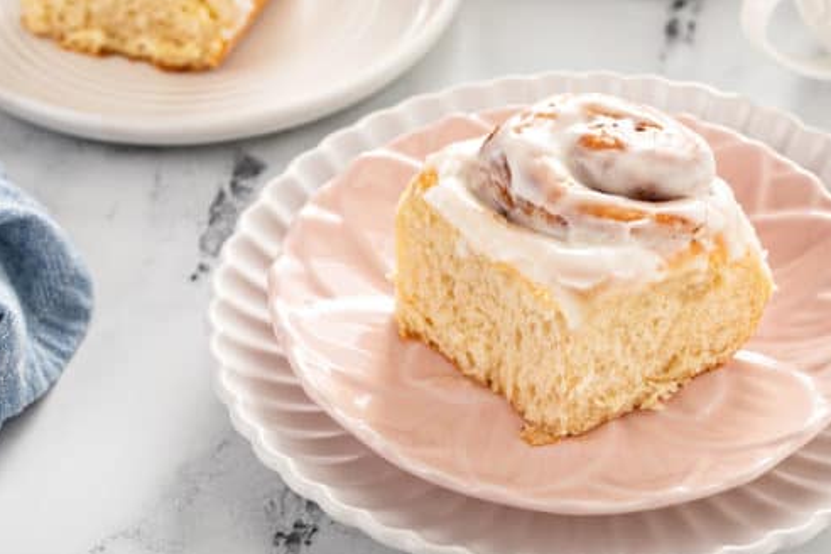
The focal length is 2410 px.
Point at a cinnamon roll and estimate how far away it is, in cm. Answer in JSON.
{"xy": [578, 260], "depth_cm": 63.9}
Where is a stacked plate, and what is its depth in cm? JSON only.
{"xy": [627, 470], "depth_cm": 64.3}
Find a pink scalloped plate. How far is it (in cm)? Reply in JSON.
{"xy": [624, 450], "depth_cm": 65.0}
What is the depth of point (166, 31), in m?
0.835
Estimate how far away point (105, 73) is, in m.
0.826
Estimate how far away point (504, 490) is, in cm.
62.8
